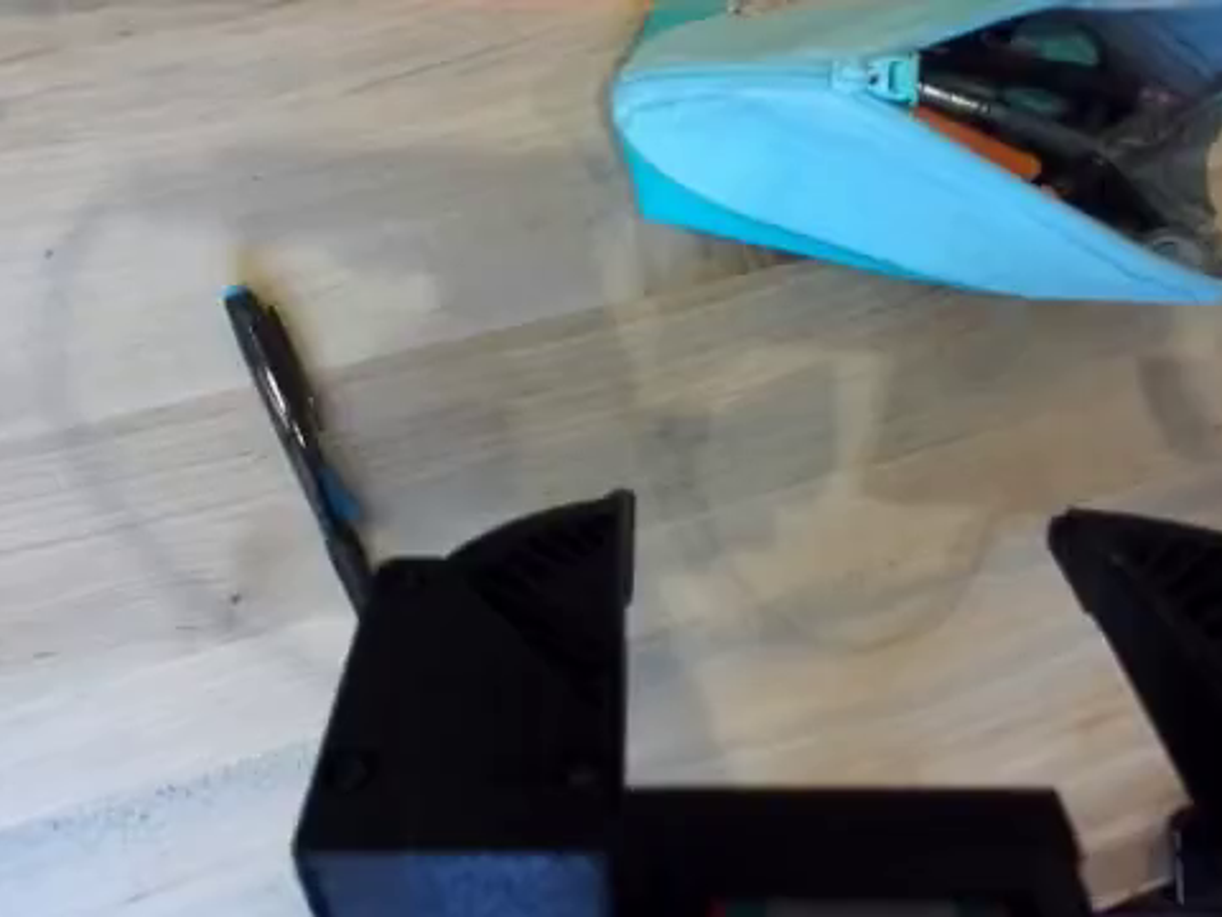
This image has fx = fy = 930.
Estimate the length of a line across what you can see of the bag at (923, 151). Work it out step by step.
Actual size: about 22.8 cm
Edges: (622, 151), (1207, 151)
Apparent size = 1207 - 622 = 585 px
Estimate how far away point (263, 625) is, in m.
0.350
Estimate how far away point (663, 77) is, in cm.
29.3
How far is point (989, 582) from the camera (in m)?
0.427
